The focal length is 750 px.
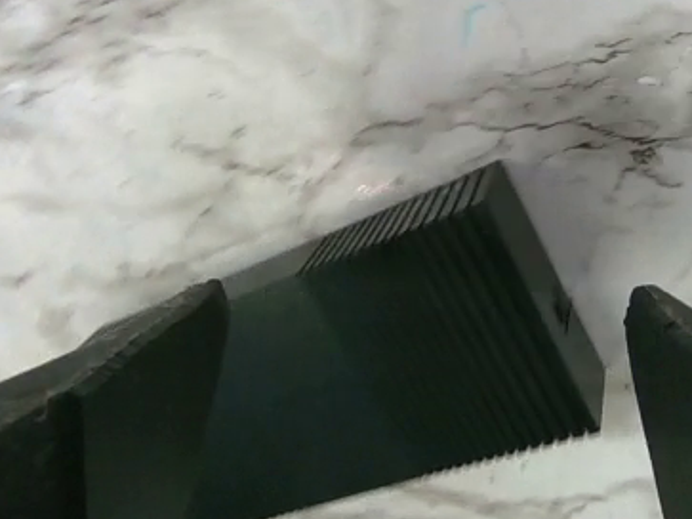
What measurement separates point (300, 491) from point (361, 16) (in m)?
0.131

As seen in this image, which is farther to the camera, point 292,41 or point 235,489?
point 235,489

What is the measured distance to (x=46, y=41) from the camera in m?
0.209

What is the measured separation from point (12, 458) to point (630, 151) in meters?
0.142

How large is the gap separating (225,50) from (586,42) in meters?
0.090

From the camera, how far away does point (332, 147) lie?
0.196 metres

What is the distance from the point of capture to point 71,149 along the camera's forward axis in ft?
0.727

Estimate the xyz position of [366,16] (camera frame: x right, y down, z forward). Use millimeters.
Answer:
(5, -59, 178)

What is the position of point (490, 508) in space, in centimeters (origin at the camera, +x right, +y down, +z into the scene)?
(4.5, 7.7, 23.2)

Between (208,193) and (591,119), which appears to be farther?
(208,193)

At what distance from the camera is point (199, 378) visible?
0.140 m

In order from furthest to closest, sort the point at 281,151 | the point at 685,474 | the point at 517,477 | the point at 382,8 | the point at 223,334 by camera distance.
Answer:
the point at 517,477, the point at 281,151, the point at 382,8, the point at 223,334, the point at 685,474

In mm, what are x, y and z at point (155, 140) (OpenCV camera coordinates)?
(-51, -33, 212)

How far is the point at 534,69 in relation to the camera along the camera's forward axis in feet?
0.559

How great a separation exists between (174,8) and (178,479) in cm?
11.9

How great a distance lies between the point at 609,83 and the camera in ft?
0.545

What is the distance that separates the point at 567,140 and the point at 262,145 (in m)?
0.080

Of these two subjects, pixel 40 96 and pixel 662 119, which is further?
pixel 40 96

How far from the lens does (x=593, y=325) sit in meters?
0.194

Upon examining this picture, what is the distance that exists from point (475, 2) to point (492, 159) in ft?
0.126

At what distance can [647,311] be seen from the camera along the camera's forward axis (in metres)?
0.132

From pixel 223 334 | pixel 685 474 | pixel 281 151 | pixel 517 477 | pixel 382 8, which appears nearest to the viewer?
pixel 685 474

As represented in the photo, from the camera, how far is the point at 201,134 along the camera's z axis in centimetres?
20.6
